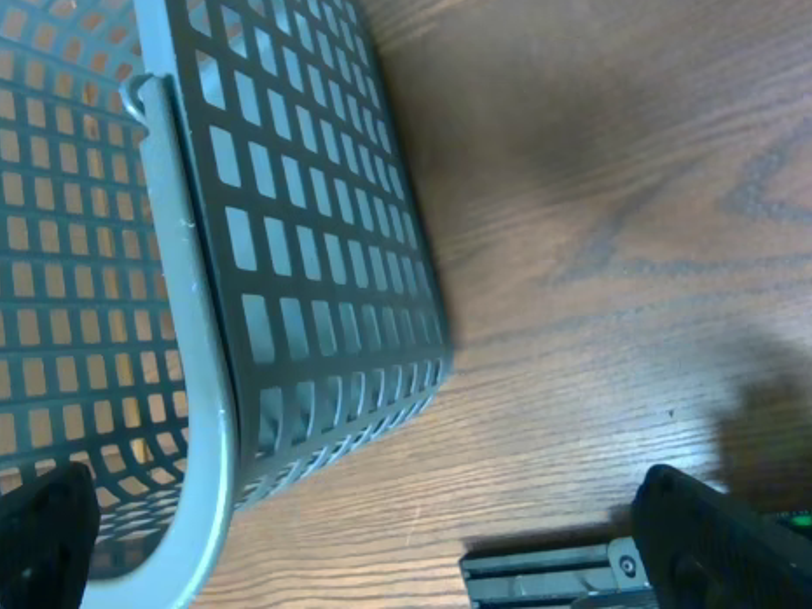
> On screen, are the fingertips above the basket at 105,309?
No.
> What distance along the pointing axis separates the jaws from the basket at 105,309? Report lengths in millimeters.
Approx. 270 mm.
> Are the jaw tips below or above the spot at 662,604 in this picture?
Above.
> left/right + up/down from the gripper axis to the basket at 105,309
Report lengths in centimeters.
Left 17.3 cm / down 10.6 cm.
